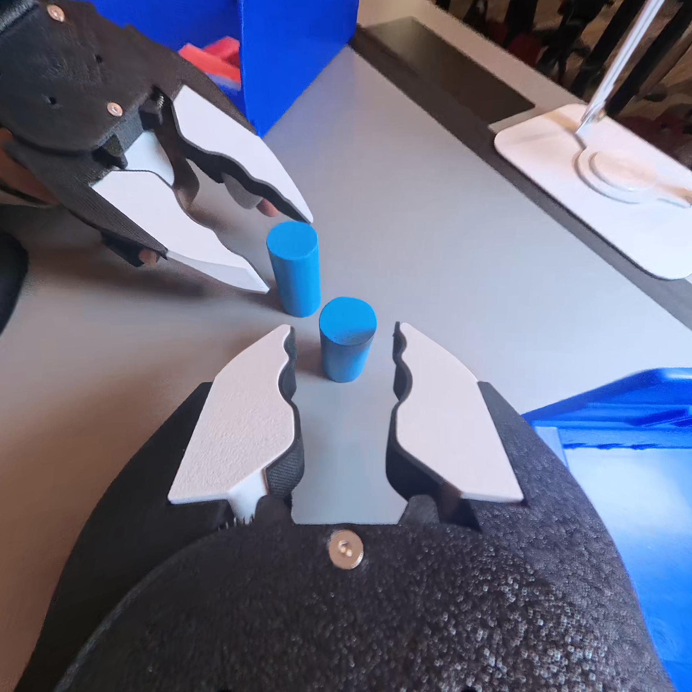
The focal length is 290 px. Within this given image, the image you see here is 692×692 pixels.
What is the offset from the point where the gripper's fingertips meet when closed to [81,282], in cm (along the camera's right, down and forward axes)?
(-19.6, -3.9, 7.1)

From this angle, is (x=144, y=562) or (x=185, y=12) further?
(x=185, y=12)

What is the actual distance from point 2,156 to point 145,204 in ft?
0.247

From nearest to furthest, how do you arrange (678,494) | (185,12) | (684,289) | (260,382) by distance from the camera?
(260,382), (678,494), (684,289), (185,12)

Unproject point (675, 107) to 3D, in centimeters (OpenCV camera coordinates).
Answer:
(204.4, -148.1, 180.0)

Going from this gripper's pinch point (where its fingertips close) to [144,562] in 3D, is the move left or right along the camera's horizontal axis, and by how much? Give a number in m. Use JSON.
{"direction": "left", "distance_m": 0.035}

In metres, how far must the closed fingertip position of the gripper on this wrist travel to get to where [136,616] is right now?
0.117

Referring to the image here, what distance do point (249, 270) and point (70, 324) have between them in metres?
0.142

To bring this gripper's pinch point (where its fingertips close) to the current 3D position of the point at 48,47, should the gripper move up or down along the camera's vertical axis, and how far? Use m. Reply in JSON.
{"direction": "up", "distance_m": 0.124}

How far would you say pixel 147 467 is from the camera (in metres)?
0.067

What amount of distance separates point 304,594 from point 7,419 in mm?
235

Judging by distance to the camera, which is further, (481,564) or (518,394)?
(518,394)

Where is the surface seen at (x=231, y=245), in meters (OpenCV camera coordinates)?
(-0.094, -0.083, 0.239)

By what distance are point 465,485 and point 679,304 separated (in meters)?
0.316

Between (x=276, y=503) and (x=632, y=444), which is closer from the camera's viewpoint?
(x=276, y=503)

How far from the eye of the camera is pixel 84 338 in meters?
0.198

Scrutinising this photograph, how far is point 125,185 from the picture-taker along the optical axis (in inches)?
5.63

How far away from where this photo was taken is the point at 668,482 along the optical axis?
0.181m

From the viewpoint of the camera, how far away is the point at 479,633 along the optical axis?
0.134ft

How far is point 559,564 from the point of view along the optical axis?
0.167 ft

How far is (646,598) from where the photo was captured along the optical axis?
0.510ft

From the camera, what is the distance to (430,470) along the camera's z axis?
6.6cm

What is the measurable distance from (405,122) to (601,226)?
228mm

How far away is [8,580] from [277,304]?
0.201m

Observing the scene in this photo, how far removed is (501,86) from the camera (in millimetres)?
370

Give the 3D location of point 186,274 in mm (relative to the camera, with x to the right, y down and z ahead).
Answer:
(-123, -55, 224)

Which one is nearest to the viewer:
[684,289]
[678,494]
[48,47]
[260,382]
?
[260,382]
